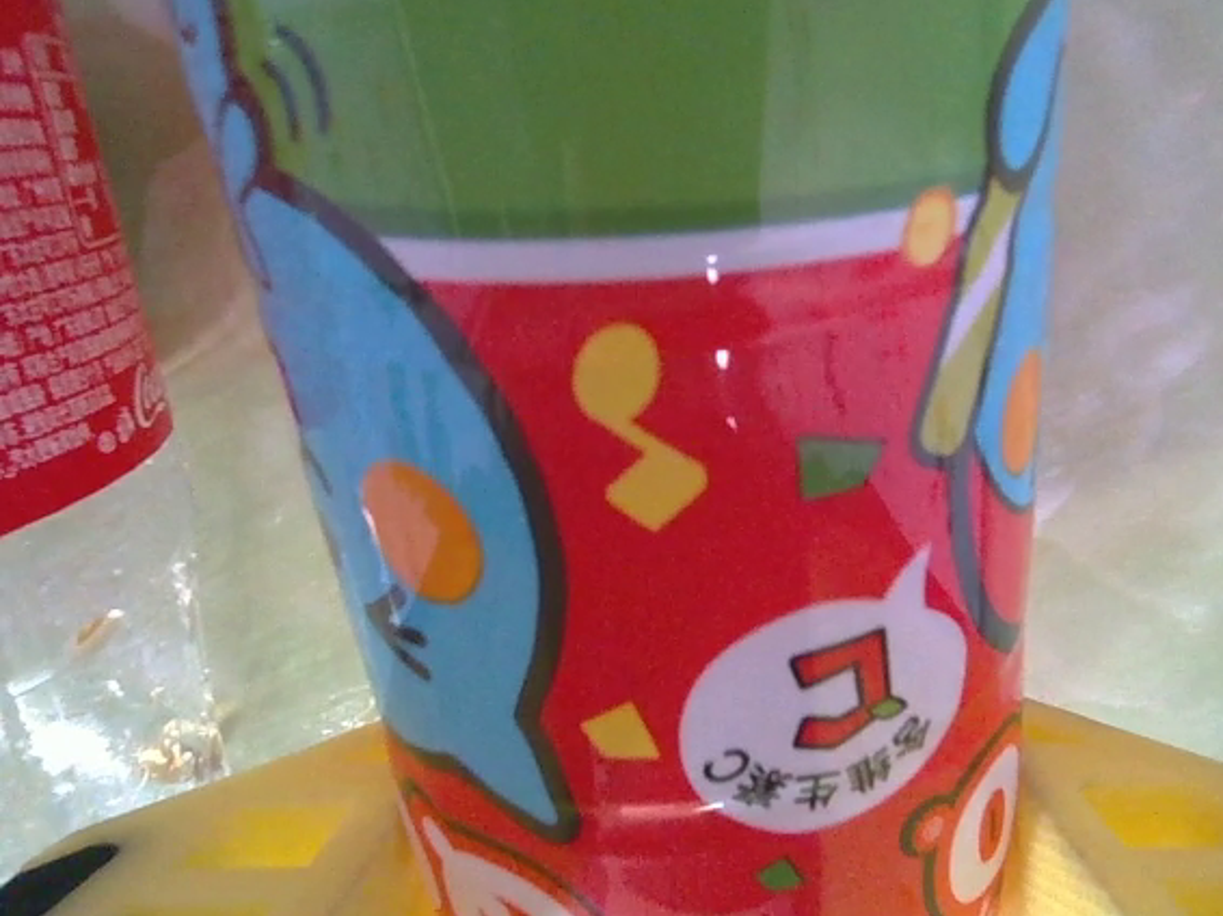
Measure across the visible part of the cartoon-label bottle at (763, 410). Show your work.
True size ≈ 5.6 cm
Edge pixels: (294, 410), (1036, 410)
Size in pixels = 1036 - 294 = 742 px
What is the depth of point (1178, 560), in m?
0.12
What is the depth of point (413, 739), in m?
0.06
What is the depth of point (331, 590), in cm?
12.2
